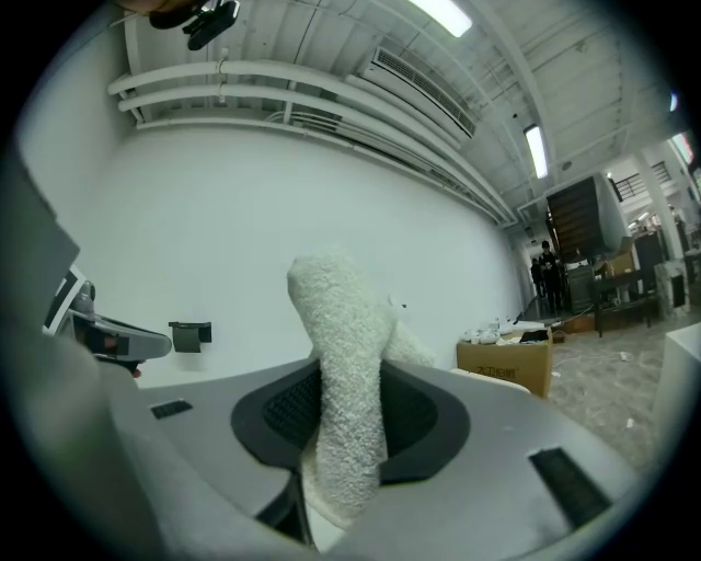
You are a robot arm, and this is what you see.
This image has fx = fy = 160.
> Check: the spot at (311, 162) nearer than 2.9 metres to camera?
Yep.
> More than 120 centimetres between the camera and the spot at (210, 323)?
Nope.
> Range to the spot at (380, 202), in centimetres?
138.4 centimetres.
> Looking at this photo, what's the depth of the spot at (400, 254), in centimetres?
132.8 centimetres.
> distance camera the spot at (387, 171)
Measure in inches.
61.6 inches.
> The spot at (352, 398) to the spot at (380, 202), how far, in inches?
59.5 inches.
